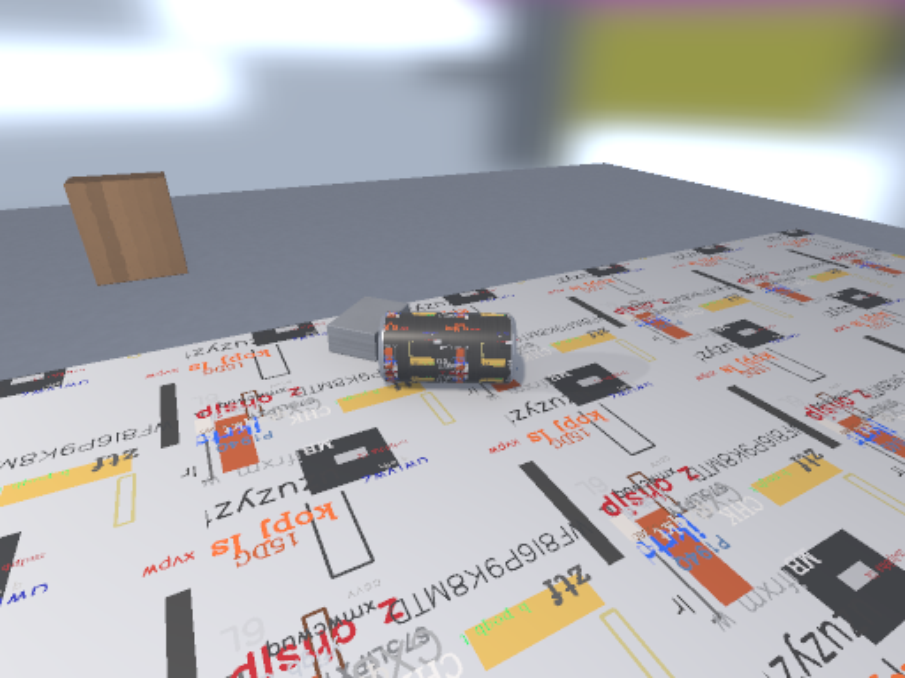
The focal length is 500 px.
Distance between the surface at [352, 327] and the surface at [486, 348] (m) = 0.148
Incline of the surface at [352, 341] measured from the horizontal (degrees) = 90
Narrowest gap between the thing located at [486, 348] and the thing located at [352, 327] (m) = 0.010
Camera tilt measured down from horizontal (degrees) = 28
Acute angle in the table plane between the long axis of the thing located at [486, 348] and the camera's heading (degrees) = 90
